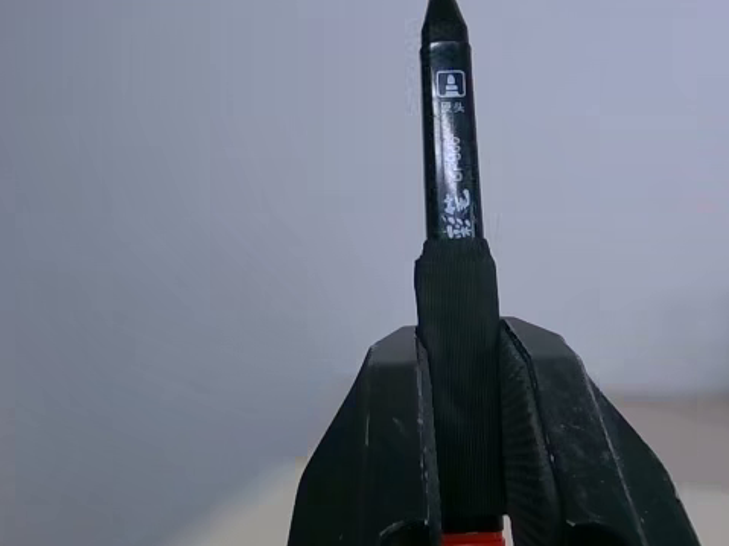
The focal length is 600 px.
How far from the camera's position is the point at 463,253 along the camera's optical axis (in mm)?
98

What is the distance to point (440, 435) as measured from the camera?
3.48 inches

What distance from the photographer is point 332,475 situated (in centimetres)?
6.6

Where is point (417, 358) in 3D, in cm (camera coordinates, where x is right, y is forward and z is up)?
(0.7, 8.4, -1.2)

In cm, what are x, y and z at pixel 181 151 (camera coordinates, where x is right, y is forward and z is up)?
(-24.1, 81.7, 16.1)

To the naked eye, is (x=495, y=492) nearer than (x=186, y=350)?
Yes

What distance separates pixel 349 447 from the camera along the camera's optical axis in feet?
0.22

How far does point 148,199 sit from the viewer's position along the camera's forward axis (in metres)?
0.86

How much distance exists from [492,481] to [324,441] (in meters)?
0.03

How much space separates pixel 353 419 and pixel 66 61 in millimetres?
950

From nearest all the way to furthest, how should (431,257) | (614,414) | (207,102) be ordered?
1. (614,414)
2. (431,257)
3. (207,102)

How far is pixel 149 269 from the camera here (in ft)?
2.89

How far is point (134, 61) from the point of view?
0.82 m

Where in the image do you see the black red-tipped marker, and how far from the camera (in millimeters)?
(445,102), 107 millimeters

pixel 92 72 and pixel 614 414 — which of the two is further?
pixel 92 72

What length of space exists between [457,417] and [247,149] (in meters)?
0.73

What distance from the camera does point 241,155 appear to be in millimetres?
783

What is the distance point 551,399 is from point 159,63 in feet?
2.75
